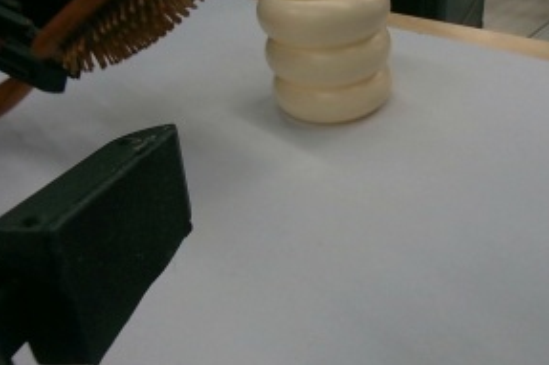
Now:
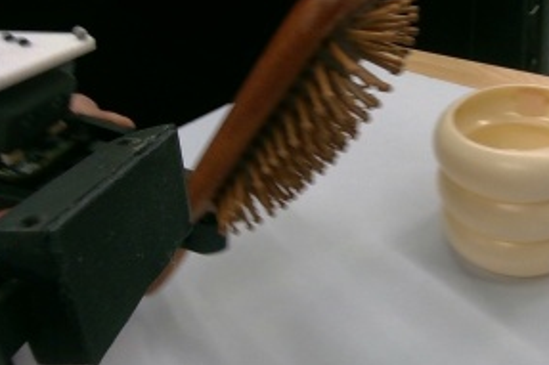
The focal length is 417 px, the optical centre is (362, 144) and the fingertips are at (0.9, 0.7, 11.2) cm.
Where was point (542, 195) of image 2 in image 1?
[338, 38]
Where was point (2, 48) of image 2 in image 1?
out of view
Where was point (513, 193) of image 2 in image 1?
[315, 38]
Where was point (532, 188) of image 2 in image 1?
[329, 30]
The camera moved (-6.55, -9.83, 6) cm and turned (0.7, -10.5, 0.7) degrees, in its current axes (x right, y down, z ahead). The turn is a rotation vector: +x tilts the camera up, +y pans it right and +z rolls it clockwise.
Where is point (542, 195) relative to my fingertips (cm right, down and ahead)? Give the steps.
In image 1: (338, 38)
Lens distortion: small
Corrected for the turn = (338, 38) rotated by (-0.7, 10.5, -0.7) degrees = (413, 43)
Disparity in y = 43 - 195 = -152 px
Pixels from centre = 43 - 144 = -101 px
Depth = (focal length * move down - pixels from centre * move ahead) / disparity = (417 * (-9.83) - (-101) * 6) / (-152) = (-4099.11 - (-606)) / (-152) = -3493.11 / (-152) = 23.0 cm
Right of the camera = (x - centre x) * depth / focal length = (542 - 362) * 23.0 / 417 = 9.9 cm
Down from the camera = (y - centre y) * depth / focal length = (195 - 144) * 23.0 / 417 = 2.8 cm
From the fingertips = (right, down, depth) - fingertips = (9.9, 2.8, 23.0) - (0.9, 0.7, 11.2) = (9.0, 2.1, 11.8) cm
Between the fingers? no
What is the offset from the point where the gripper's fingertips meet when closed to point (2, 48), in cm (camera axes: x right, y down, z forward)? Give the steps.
In image 1: out of view, so can't triangulate
Depth: about 19.4 cm
Right of the camera: about -16.9 cm
Down from the camera: about -4.5 cm
From the fingertips = (right, down, depth) - fingertips = (-16.9, -4.5, 19.4) - (0.9, 0.7, 11.2) = (-17.8, -5.2, 8.2) cm
Between the fingers? no
